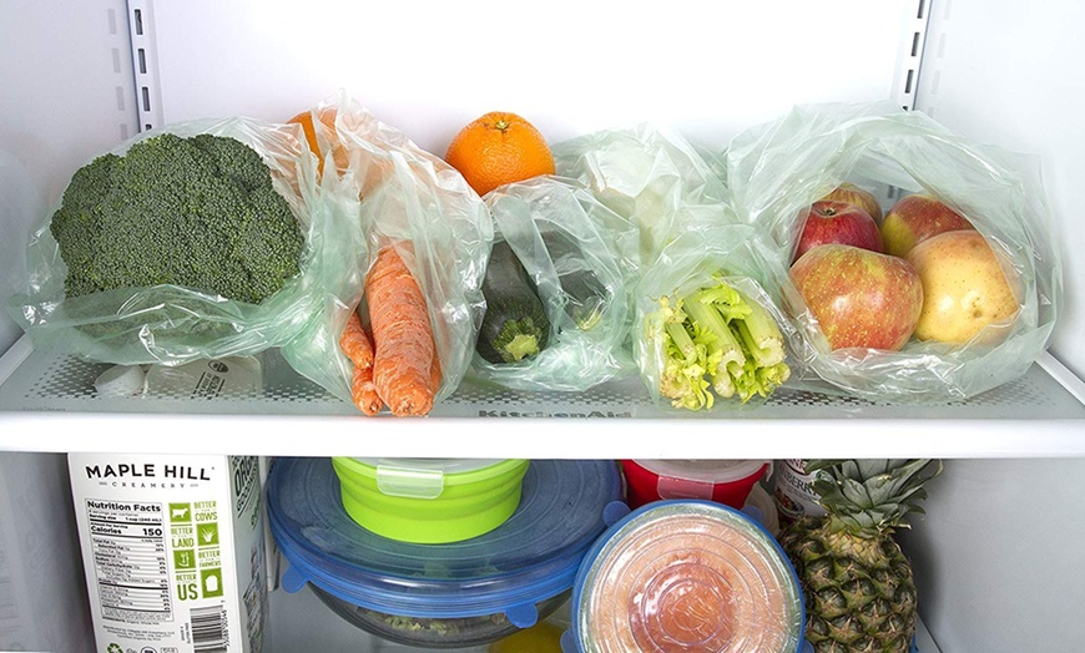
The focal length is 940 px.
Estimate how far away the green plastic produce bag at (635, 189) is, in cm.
86.4
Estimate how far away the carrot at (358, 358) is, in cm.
68.6
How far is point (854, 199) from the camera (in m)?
0.881
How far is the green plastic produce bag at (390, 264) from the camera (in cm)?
76.4
